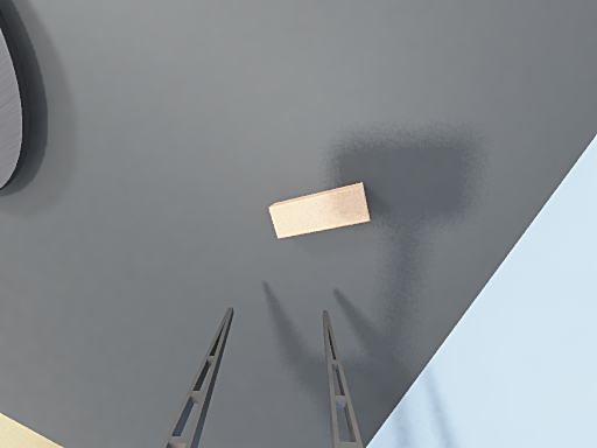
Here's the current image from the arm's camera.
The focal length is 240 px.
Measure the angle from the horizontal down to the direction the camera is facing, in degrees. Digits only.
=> 68
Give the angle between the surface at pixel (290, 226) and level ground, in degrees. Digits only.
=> 0
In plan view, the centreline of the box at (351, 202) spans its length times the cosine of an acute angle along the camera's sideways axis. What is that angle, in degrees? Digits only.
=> 16
